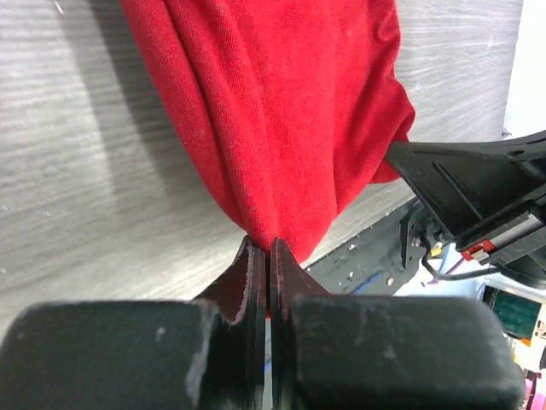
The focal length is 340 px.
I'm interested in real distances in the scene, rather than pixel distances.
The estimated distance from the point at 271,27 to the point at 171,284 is 0.147 meters.
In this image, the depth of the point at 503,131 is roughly 0.579 meters.
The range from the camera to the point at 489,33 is 0.425 meters.
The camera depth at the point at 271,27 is 0.176 meters.
